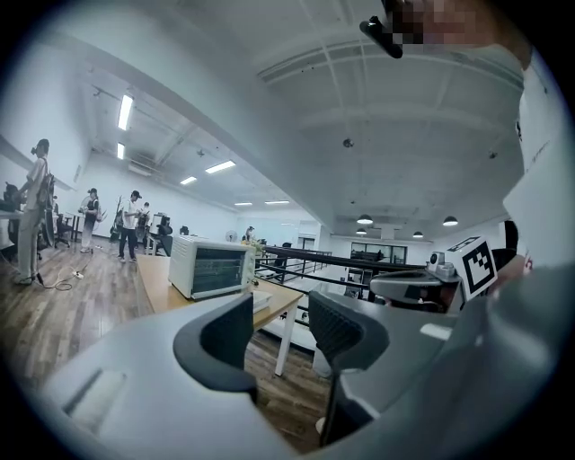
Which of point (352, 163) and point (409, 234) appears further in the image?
point (409, 234)

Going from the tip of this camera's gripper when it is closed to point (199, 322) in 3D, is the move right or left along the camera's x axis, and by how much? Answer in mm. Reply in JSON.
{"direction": "left", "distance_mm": 48}

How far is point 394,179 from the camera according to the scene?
300.8cm

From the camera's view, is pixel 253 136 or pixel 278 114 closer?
pixel 253 136

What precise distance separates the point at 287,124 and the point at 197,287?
269.9cm

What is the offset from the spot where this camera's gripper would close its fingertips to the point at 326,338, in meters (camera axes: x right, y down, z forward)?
(0.018, 0.013, -0.042)

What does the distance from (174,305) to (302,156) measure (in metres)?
3.02

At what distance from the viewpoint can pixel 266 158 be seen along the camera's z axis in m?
1.79

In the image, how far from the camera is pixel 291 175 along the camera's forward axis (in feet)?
7.88

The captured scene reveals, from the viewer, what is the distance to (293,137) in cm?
230.3

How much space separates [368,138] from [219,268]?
10.530 feet

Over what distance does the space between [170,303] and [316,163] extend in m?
3.74

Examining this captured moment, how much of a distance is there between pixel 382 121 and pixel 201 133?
399.5 cm

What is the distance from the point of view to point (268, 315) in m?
0.51

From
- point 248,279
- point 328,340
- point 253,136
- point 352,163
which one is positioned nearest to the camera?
point 328,340

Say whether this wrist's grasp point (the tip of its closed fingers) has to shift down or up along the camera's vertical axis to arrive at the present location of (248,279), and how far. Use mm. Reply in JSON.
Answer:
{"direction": "down", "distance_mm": 255}

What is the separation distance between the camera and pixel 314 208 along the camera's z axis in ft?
11.75

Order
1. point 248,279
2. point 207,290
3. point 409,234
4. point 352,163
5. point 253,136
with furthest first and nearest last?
point 409,234 > point 352,163 > point 253,136 > point 248,279 > point 207,290

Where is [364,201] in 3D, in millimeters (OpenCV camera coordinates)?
(3020, -1029, 4612)

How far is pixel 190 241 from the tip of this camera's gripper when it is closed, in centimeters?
53.9

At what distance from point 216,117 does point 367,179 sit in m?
3.85

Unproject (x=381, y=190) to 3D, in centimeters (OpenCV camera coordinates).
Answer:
(309.8, -121.4, 369.2)

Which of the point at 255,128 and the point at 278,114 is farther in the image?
the point at 278,114

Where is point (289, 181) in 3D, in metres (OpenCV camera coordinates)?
(0.108, -0.871, 2.377)

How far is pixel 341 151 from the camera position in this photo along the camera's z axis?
2.70 meters

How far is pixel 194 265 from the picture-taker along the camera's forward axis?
19.55 inches

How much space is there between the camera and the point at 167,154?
11.151 feet
